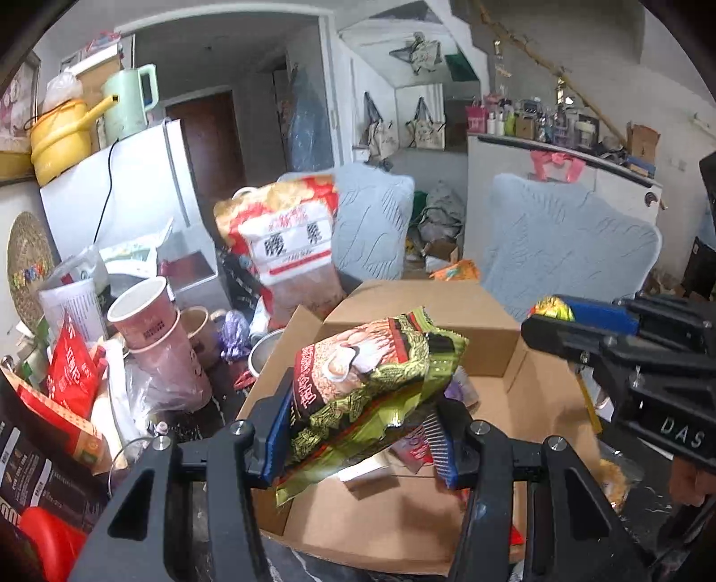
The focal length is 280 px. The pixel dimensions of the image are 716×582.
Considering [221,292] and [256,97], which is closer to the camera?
[221,292]

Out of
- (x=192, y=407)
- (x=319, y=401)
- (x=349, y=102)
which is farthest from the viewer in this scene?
(x=349, y=102)

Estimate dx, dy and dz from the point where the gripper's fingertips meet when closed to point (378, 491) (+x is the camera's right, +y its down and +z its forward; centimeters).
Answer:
(2.1, 15.1, 9.3)

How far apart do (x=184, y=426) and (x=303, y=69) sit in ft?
7.53

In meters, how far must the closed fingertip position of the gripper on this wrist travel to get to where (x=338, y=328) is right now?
0.18

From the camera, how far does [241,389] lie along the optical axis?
0.34 metres

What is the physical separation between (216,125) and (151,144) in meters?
3.01

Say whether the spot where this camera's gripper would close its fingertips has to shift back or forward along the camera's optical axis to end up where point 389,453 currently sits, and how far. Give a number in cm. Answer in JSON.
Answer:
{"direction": "forward", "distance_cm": 12.6}

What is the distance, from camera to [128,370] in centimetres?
20.9

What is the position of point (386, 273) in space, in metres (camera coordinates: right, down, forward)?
(0.062, -0.061, 0.562)

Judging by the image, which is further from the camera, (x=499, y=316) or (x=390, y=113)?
(x=390, y=113)

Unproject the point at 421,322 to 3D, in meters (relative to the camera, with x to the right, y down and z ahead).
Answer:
(0.026, 0.008, 0.107)

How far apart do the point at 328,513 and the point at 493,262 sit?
0.60m

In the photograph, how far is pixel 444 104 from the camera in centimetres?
198.5

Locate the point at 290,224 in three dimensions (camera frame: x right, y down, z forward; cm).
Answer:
(-8.6, -10.0, 33.6)

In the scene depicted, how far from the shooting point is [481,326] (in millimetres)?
281

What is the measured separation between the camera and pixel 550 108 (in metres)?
1.00

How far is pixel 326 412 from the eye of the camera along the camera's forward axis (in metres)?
0.09

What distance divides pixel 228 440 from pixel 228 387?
1.076ft

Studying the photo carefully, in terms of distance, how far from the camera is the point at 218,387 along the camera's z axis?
0.35 m

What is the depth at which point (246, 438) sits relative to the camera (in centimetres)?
7.0

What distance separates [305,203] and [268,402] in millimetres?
307

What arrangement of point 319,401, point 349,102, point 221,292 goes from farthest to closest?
point 349,102 > point 221,292 > point 319,401

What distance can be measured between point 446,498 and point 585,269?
53.9cm

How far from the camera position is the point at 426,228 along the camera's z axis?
187.4cm

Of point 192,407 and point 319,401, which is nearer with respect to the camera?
point 319,401

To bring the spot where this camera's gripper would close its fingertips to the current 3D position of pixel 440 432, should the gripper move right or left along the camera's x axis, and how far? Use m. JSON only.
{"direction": "right", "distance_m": 0.028}
